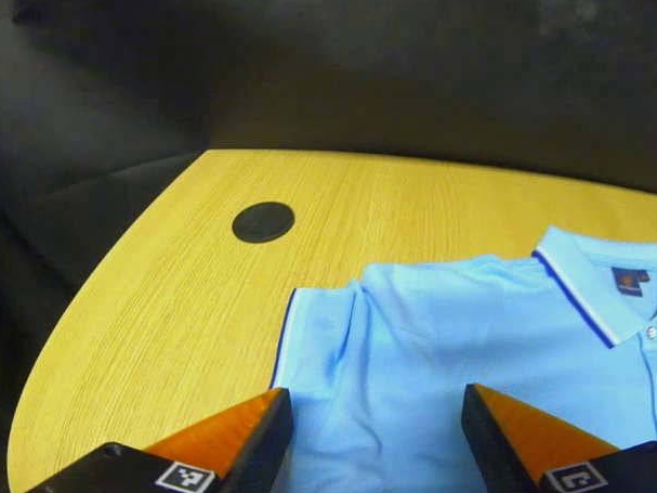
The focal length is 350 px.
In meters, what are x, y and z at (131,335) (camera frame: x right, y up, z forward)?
(-0.134, -0.065, 0.198)

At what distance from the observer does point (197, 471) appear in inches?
2.88

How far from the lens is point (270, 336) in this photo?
7.65 inches

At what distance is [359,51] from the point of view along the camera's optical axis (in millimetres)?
260

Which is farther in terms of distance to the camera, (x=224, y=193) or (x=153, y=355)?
(x=224, y=193)

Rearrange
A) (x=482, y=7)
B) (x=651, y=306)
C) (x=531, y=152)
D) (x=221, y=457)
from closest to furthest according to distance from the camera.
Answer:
1. (x=221, y=457)
2. (x=651, y=306)
3. (x=482, y=7)
4. (x=531, y=152)

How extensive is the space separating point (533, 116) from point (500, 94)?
0.043 meters

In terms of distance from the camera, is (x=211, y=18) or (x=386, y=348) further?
(x=211, y=18)

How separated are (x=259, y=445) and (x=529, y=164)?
1.201 ft

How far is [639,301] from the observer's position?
182 mm

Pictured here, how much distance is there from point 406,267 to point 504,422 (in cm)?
13.9

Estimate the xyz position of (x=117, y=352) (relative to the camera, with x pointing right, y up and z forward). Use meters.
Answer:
(-0.142, -0.076, 0.187)

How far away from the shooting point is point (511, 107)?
267 mm

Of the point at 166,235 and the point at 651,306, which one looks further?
the point at 166,235

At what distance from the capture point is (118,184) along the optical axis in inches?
15.55

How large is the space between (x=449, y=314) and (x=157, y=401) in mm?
186

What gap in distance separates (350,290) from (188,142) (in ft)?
0.994

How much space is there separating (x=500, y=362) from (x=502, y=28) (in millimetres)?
292

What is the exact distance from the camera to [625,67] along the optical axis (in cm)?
18.6

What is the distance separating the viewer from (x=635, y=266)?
0.665ft

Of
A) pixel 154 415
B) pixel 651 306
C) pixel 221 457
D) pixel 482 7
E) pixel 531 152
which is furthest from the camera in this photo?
pixel 531 152

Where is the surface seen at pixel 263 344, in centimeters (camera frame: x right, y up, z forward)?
(-3.9, -6.3, 19.0)

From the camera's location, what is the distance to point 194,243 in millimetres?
264
